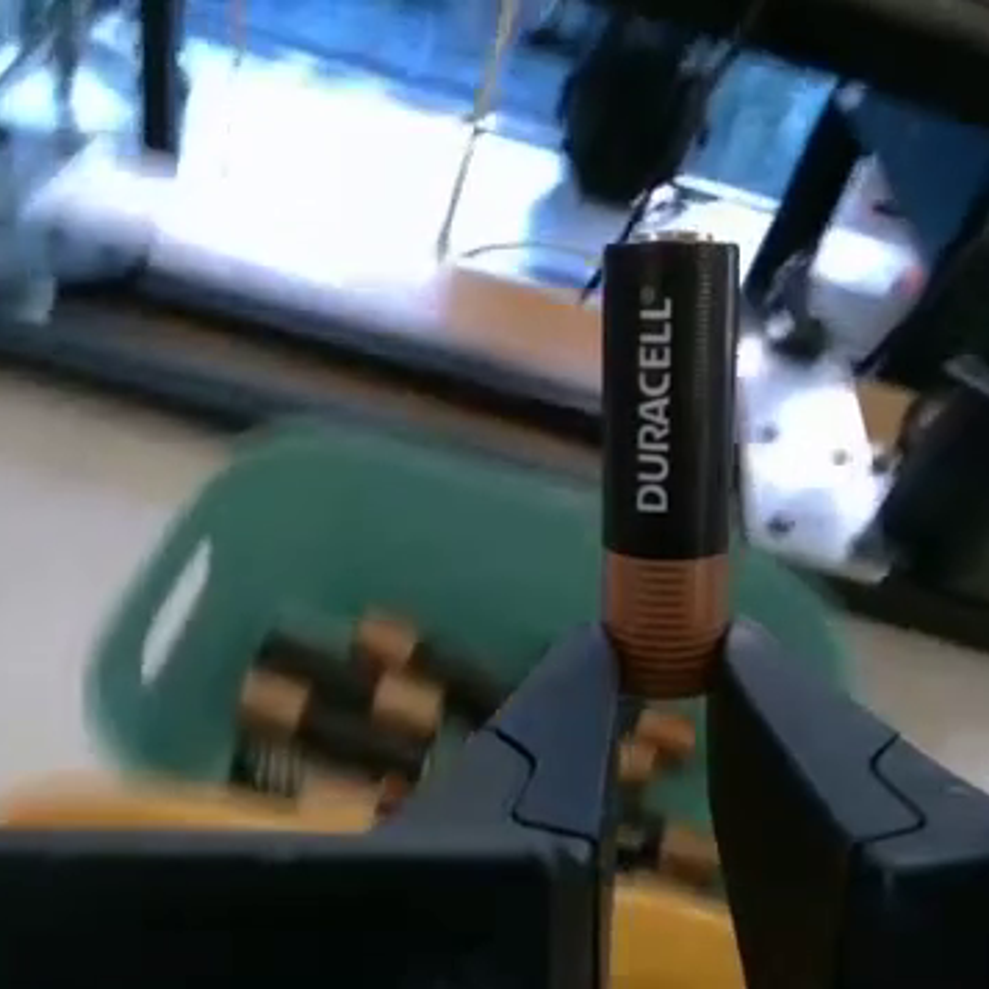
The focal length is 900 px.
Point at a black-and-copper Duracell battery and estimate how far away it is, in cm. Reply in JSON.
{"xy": [671, 272], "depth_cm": 9.0}
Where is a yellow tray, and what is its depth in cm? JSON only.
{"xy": [671, 929], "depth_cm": 16.2}
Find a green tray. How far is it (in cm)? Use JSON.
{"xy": [353, 522], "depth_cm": 23.6}
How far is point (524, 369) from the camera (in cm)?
35.6
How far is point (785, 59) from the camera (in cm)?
59.3
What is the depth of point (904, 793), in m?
0.065
